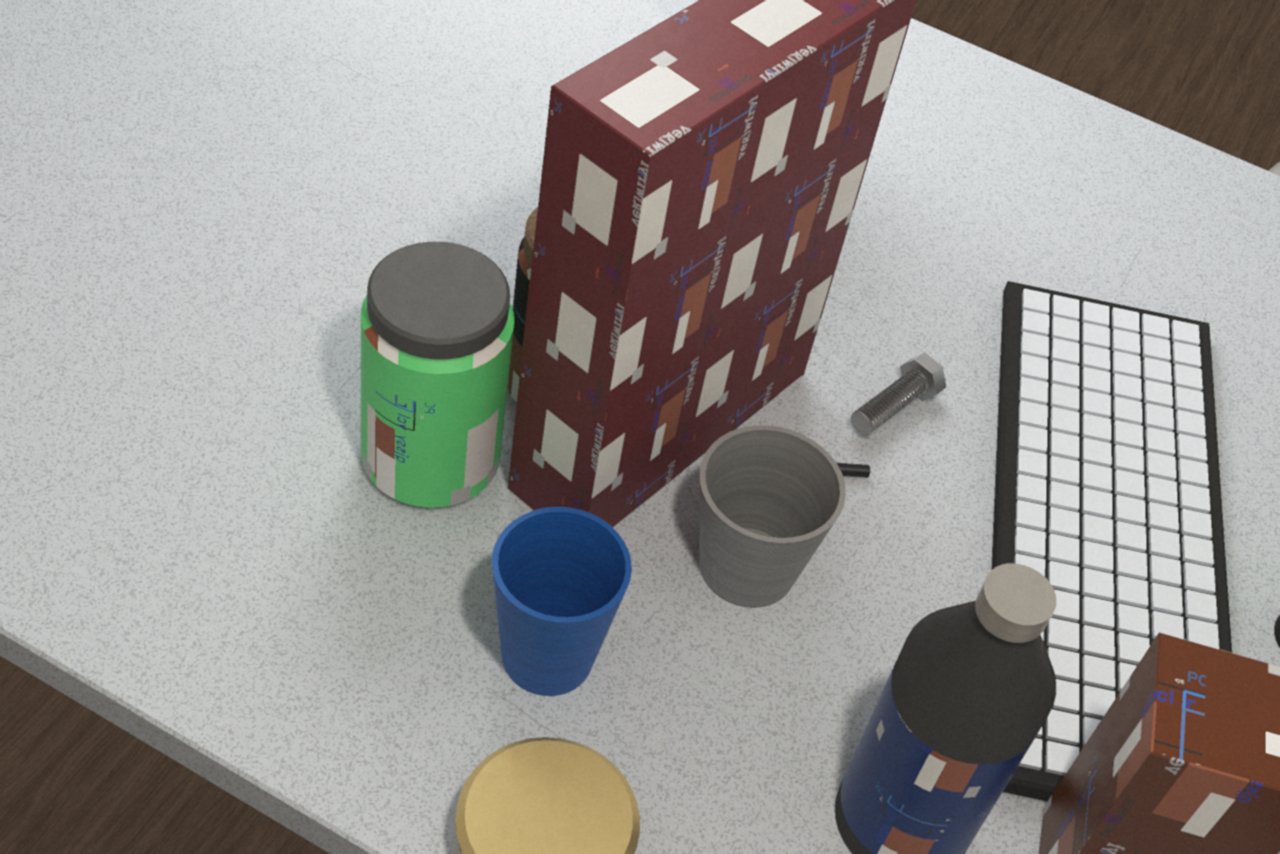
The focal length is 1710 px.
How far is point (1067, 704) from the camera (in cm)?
87.6
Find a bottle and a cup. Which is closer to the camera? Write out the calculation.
Bottle: pixel (952, 721), depth ≈ 71.5 cm
Cup: pixel (768, 502), depth ≈ 92.5 cm
Comparison: 71.5 < 92.5
Closer: bottle
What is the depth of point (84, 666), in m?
0.839
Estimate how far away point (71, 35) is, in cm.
113.5
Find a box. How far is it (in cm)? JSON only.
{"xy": [690, 236], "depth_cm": 78.1}
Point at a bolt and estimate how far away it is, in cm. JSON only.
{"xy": [901, 393], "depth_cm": 99.6}
